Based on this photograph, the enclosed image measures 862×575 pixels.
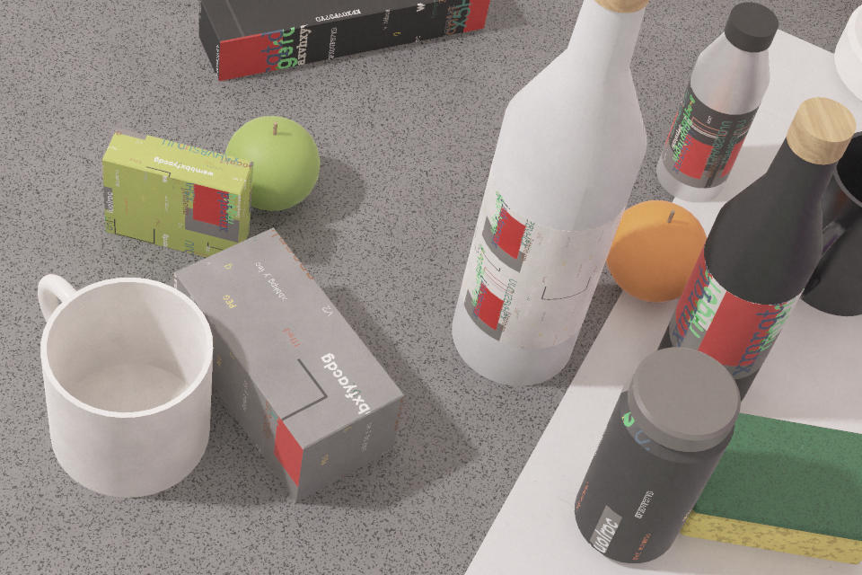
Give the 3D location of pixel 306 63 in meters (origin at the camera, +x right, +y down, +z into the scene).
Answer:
(-0.086, -0.154, 1.064)

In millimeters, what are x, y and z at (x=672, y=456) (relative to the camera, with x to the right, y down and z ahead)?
(121, 84, 770)

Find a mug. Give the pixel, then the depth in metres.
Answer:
[126, 371], 0.894 metres

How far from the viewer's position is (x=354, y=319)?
943mm

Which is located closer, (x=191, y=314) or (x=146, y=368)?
(x=191, y=314)

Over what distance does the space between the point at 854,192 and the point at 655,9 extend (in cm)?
23.2

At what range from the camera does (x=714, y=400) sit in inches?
30.39

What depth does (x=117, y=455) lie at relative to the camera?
814 mm

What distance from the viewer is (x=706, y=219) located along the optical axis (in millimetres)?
1027

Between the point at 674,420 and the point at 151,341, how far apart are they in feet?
1.000

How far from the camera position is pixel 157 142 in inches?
36.02

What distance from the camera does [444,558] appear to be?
0.855 metres

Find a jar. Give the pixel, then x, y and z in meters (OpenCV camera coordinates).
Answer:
(656, 454), at (0.113, 0.083, 0.771)

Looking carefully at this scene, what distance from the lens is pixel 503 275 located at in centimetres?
85.5

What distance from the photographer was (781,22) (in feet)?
3.797

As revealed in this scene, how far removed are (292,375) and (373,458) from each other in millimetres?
78

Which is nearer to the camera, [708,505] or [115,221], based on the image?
[708,505]

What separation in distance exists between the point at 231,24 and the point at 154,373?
0.854ft
